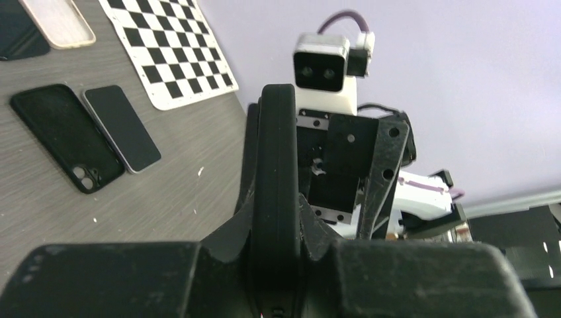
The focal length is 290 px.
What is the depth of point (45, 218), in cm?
34.2
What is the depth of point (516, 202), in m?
0.745
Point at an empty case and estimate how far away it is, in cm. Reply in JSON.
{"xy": [66, 135], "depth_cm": 38.4}
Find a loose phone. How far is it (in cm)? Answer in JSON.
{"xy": [122, 126], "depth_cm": 46.0}
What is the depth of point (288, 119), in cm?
10.3
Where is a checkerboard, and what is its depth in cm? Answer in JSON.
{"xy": [172, 46], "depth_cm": 63.6}
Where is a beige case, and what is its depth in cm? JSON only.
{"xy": [59, 23], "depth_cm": 42.4}
